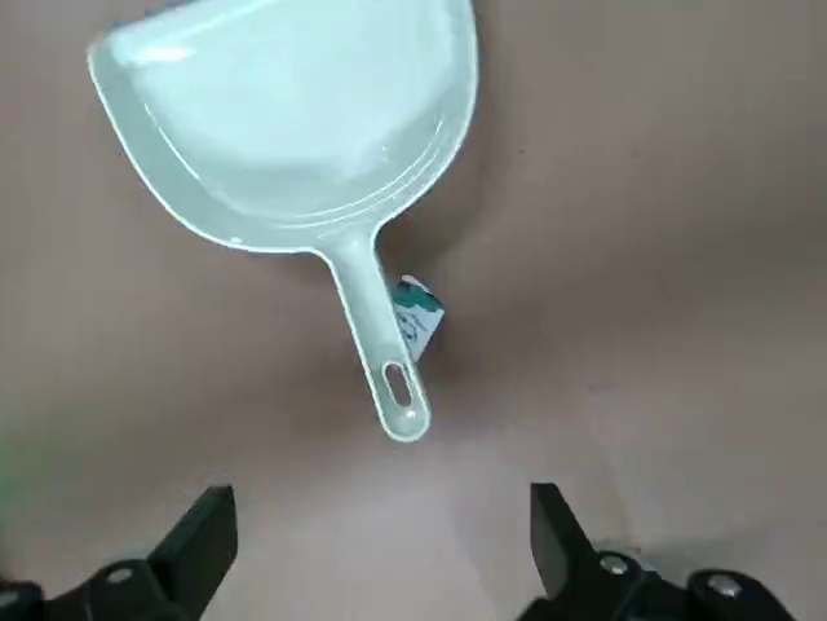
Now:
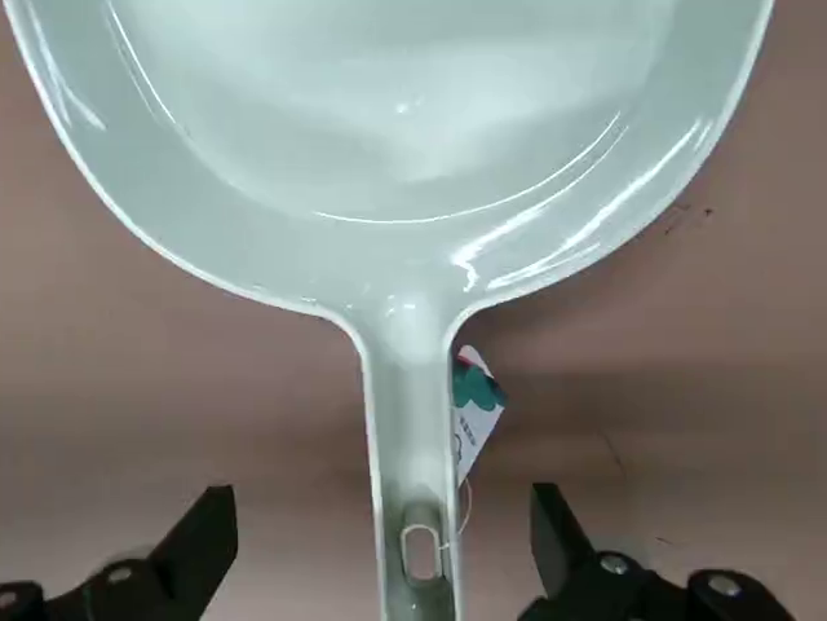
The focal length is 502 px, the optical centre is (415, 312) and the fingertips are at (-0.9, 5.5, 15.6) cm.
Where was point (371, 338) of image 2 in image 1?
[332, 253]
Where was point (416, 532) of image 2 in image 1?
[390, 367]
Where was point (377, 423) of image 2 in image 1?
[348, 304]
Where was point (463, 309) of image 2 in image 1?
[379, 222]
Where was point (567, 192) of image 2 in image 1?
[426, 167]
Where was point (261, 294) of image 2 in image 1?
[265, 249]
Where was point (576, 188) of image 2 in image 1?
[431, 164]
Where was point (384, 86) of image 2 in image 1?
[315, 134]
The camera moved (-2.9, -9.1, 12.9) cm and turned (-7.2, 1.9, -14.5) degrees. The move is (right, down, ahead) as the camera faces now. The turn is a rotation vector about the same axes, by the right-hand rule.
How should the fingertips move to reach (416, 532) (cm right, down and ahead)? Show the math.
Same point in image 1: (390, 367)
Lens distortion: small
Corrected for the turn = (390, 367) rotated by (7.2, -1.9, 14.5) degrees = (369, 294)
Parallax in y = 294 - 532 = -238 px
Pixels from centre = 294 - 312 = -18 px
Depth = (focal length · move down - pixels from centre · move ahead) / parallax = (502 · (-9.1) - (-18) · 12.9) / (-238) = (-4568.2 - (-232.2)) / (-238) = -4336 / (-238) = 18.2 cm
Right of the camera = (x - centre x) · depth / focal length = (416 - 415) · 18.2 / 502 = 0.0 cm
Down from the camera = (y - centre y) · depth / focal length = (532 - 312) · 18.2 / 502 = 8.0 cm
Offset = (right, down, depth) - fingertips = (0.0, 8.0, 18.2) - (-0.9, 5.5, 15.6) = (0.9, 2.5, 2.6) cm
If I closed now, would that point be between the fingertips? no
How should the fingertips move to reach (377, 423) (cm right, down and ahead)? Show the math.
Same point in image 1: (348, 304)
Lens distortion: small
Corrected for the turn = (348, 304) rotated by (7.2, -1.9, 14.5) degrees = (342, 222)
Parallax in y = 222 - 423 = -201 px
Pixels from centre = 222 - 312 = -90 px
Depth = (focal length · move down - pixels from centre · move ahead) / parallax = (502 · (-9.1) - (-90) · 12.9) / (-201) = (-4568.2 - (-1161)) / (-201) = -3407.2 / (-201) = 17.0 cm
Right of the camera = (x - centre x) · depth / focal length = (377 - 415) · 17.0 / 502 = -1.3 cm
Down from the camera = (y - centre y) · depth / focal length = (423 - 312) · 17.0 / 502 = 3.8 cm
Offset = (right, down, depth) - fingertips = (-1.3, 3.8, 17.0) - (-0.9, 5.5, 15.6) = (-0.4, -1.7, 1.4) cm
If I closed now, would that point be between the fingertips? no
